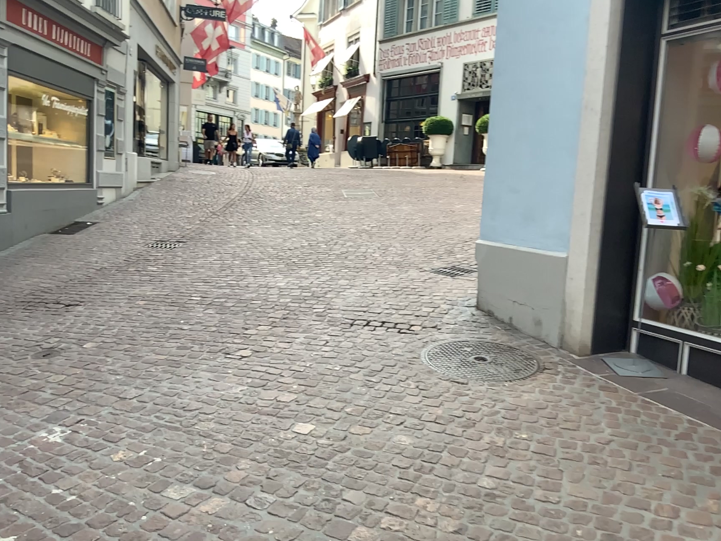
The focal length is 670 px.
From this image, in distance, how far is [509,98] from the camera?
190 inches

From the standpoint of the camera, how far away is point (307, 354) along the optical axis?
13.8ft

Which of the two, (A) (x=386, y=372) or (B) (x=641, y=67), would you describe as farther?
(B) (x=641, y=67)

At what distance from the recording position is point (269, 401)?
3.49 metres

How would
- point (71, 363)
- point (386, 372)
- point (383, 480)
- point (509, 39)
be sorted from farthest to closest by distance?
1. point (509, 39)
2. point (71, 363)
3. point (386, 372)
4. point (383, 480)

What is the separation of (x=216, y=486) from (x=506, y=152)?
3.20 m

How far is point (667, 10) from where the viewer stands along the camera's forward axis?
407 centimetres

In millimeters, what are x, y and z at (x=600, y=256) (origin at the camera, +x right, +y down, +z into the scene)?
(1563, -91, 4345)

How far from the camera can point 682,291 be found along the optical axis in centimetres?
432

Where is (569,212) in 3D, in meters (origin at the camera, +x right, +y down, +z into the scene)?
(1.39, -0.39, 4.43)

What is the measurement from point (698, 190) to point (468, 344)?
187 centimetres

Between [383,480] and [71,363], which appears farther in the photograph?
[71,363]

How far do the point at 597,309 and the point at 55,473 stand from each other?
3319mm

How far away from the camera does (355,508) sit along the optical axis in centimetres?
249

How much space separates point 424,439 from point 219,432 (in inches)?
37.7

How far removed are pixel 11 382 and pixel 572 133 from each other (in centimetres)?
380

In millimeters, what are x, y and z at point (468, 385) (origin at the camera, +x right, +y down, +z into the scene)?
(601, 641, 3722)

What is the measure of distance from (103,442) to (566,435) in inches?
84.4

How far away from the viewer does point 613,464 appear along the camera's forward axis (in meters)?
2.85

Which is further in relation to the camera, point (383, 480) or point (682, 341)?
point (682, 341)

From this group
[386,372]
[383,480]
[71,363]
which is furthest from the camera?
[71,363]

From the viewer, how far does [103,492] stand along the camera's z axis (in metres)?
2.63

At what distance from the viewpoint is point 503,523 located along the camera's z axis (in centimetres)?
241
